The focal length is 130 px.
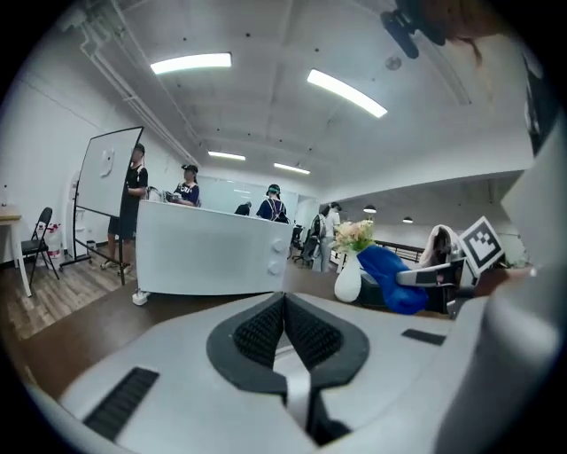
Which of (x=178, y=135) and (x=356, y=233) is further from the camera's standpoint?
(x=178, y=135)

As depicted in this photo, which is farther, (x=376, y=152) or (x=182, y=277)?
(x=376, y=152)

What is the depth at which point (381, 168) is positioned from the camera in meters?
2.727

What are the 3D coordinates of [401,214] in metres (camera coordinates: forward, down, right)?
(3.807, -0.445, 4.219)

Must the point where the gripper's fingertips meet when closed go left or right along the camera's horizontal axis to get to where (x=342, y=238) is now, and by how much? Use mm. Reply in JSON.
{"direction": "right", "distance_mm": 222}

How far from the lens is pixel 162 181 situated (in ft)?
10.039

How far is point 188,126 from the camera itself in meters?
2.666

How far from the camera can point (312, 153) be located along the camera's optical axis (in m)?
4.539

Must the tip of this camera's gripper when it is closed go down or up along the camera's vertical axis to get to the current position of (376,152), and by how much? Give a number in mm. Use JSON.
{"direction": "up", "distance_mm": 1997}

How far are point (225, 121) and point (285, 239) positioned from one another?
4.576 meters

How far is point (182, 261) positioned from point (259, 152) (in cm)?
545.5

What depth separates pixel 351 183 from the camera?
3969 mm

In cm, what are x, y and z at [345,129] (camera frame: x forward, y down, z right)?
(296.2, -263.0, 171.6)

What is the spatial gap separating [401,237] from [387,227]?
0.700 m

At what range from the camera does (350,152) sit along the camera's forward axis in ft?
12.703

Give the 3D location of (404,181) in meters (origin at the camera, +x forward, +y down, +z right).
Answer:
(2.132, -0.945, 2.532)

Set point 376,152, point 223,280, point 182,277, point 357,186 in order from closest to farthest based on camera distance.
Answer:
point 182,277 → point 223,280 → point 376,152 → point 357,186

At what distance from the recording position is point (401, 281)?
7.14 inches

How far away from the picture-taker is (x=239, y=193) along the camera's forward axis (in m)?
4.768

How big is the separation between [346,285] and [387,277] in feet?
0.944

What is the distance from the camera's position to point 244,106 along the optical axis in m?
2.660

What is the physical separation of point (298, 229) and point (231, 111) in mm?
4460

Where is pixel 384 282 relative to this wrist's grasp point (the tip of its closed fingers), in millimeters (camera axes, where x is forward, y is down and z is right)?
(97, 53, 186)

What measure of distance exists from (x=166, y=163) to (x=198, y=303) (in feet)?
15.692

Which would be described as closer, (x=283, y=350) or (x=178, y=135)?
(x=283, y=350)

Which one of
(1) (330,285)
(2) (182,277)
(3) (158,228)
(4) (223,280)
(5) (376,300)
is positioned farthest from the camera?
(1) (330,285)

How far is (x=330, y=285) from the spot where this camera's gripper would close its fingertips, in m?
0.586
